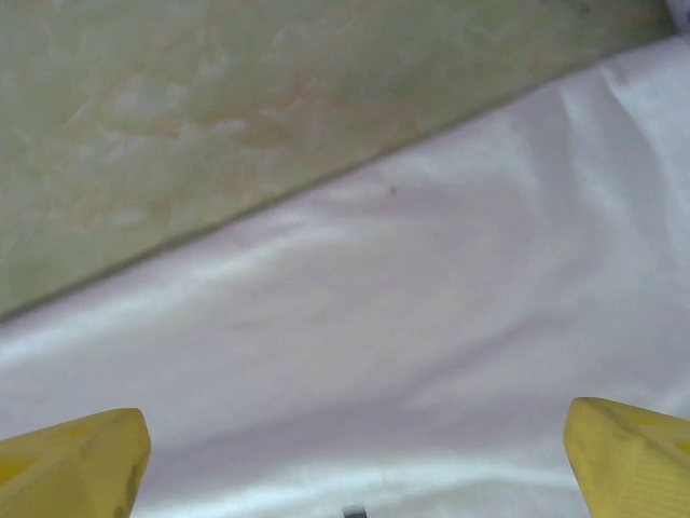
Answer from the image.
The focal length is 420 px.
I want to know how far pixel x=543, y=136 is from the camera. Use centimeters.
about 18.0 cm

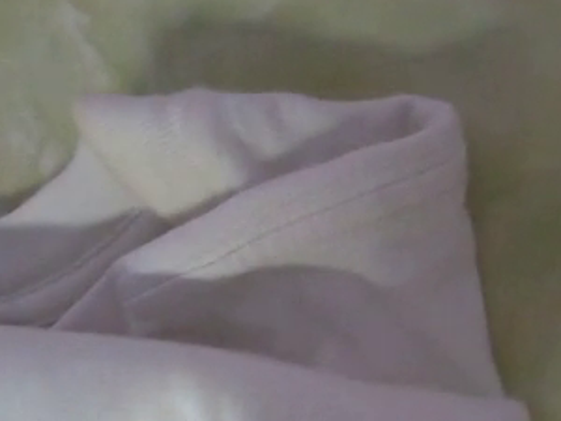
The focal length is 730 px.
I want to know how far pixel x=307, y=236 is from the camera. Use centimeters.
about 12.2 cm

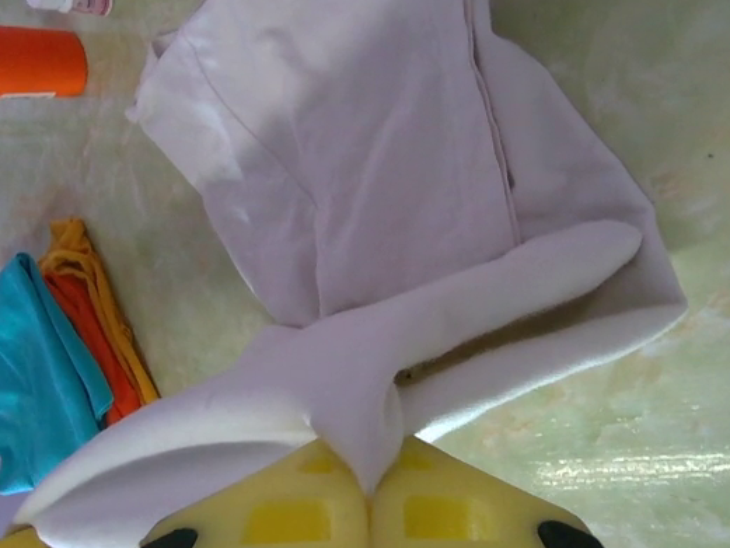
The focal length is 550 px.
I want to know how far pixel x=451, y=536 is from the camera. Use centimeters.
about 7.4 cm

